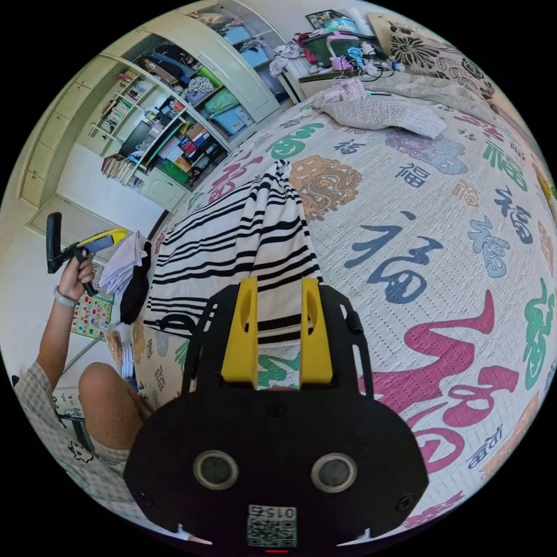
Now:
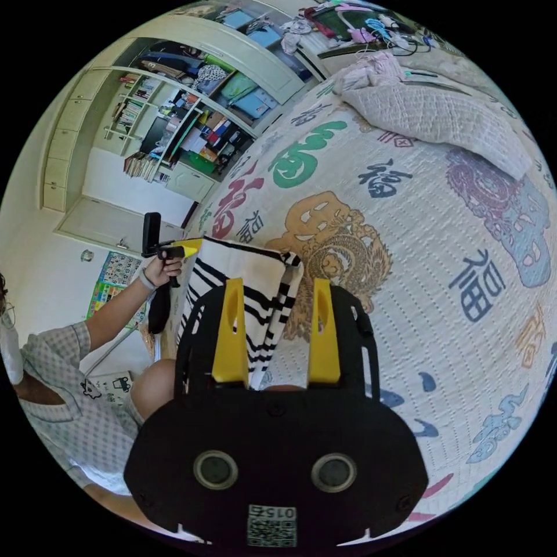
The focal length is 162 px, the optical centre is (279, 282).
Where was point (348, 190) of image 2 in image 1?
[328, 153]
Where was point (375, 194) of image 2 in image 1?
[344, 153]
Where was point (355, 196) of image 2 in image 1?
[333, 155]
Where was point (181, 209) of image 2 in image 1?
[151, 217]
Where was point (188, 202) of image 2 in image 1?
[158, 210]
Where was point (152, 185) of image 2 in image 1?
[125, 190]
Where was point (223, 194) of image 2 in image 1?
[215, 177]
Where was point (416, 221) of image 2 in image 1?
[370, 159]
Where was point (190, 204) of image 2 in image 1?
[160, 212]
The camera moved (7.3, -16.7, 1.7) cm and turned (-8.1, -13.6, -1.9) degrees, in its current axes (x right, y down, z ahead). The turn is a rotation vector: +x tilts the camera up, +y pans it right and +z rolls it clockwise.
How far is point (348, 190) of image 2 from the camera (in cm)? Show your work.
Match in image 1: (328, 153)
Lens distortion: too large to triangulate
Estimated depth ≈ 16.5 cm
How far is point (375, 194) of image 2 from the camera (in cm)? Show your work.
Match in image 1: (344, 153)
Lens distortion: too large to triangulate
Estimated depth ≈ 14.3 cm
